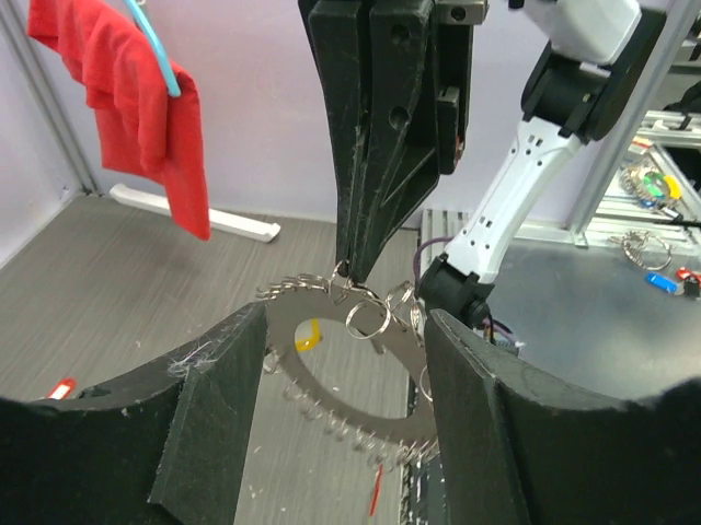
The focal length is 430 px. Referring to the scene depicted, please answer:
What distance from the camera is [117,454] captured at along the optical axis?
57 millimetres

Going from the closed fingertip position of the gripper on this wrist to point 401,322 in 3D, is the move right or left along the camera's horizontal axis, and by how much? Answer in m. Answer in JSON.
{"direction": "right", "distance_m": 0.026}

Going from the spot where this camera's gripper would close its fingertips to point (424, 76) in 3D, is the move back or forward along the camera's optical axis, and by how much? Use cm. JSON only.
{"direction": "forward", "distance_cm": 3.6}

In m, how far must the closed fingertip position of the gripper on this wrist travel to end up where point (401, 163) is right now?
0.10

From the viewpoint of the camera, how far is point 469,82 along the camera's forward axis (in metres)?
0.21

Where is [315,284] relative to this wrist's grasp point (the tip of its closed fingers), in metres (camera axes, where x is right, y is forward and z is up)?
(-0.015, 0.066, 0.007)

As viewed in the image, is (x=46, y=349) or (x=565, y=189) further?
(x=565, y=189)

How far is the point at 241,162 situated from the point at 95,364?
44.8cm

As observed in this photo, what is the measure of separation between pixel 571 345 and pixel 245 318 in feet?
2.06

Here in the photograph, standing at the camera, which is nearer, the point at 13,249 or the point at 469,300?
the point at 469,300

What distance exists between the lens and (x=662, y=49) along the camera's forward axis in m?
0.58

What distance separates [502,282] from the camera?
72.3 cm

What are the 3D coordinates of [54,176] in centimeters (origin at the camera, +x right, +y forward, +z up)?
(-59.4, 84.9, 17.6)

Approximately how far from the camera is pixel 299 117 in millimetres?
762

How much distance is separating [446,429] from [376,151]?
0.402 ft

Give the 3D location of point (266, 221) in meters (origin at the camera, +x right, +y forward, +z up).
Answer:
(-0.164, 0.838, 0.084)

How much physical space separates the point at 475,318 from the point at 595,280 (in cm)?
33.5

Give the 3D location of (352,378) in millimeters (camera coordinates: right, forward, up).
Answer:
(2, 588, -157)

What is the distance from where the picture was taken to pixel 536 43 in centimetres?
63.0

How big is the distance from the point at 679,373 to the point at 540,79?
46.1 cm

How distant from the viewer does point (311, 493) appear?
48.1cm

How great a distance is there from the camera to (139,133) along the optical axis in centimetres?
50.8

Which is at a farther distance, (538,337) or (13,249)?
(13,249)

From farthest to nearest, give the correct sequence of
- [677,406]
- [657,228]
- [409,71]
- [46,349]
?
[657,228], [46,349], [409,71], [677,406]

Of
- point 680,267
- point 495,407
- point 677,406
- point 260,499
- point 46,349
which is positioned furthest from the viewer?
point 680,267

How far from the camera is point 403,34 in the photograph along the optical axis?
0.16 metres

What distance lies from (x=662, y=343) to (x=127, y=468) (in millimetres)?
767
